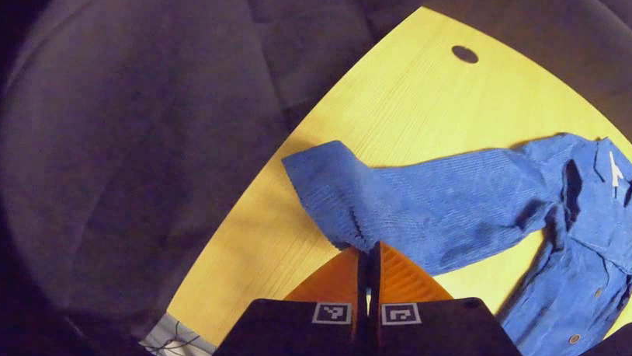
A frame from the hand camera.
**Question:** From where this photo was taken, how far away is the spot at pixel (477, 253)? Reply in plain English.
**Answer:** The distance from the camera to the spot at pixel (477, 253) is 8.8 inches.

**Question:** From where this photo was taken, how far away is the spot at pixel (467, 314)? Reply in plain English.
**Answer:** The distance from the camera to the spot at pixel (467, 314) is 2.4 inches.

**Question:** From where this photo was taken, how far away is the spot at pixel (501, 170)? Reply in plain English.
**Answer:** The distance from the camera to the spot at pixel (501, 170) is 10.2 inches.

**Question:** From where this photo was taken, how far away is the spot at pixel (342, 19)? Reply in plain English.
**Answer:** The distance from the camera to the spot at pixel (342, 19) is 19.5 inches.

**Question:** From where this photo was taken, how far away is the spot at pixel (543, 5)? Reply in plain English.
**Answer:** The distance from the camera to the spot at pixel (543, 5) is 7.3 inches.

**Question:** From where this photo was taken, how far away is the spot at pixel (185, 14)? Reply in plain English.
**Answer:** The distance from the camera to the spot at pixel (185, 14) is 12.3 inches.

